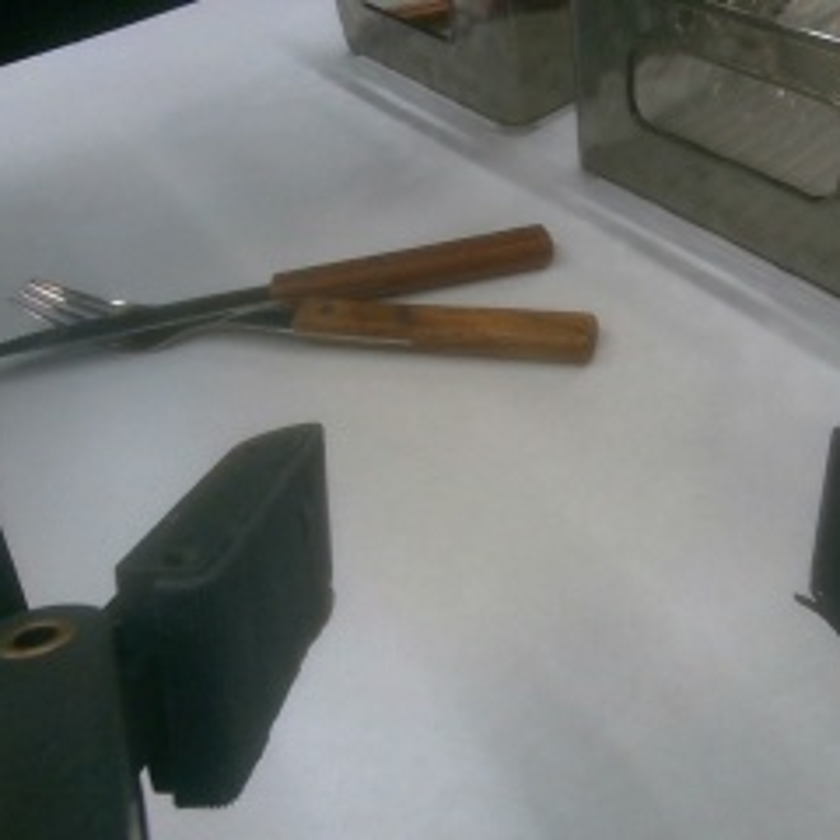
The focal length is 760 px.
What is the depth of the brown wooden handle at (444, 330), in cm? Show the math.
Physical span ≈ 9.7 cm
Endpoints: (292, 322), (592, 338)
Span in pixels = √((592 − 292)² + (338 − 322)²) = 300 px
Distance from the camera = focal length × physical span / span in pixels = 760 × 9.7 / 300 = 24.6 cm
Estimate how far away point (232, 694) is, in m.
0.069
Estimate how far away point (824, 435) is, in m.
0.209
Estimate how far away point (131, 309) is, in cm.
26.5
